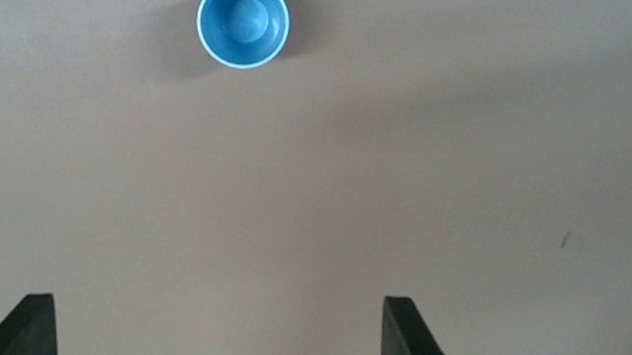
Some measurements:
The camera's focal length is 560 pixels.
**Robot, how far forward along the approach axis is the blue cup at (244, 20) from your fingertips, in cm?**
Approx. 41.1 cm

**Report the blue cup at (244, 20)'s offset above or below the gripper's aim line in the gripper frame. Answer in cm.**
Up 12.8 cm

